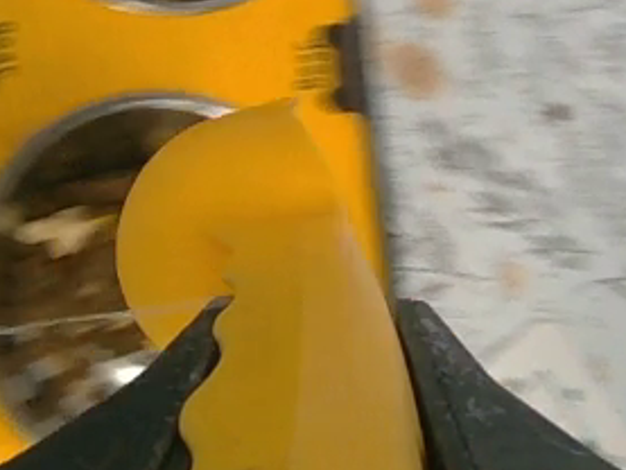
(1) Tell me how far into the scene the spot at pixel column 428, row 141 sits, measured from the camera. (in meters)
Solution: 0.446 m
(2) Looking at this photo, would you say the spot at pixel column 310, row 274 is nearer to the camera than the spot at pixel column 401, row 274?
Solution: yep
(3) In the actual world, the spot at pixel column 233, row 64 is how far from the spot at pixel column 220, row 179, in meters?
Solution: 0.180 m
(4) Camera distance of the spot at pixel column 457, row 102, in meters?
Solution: 0.457 m
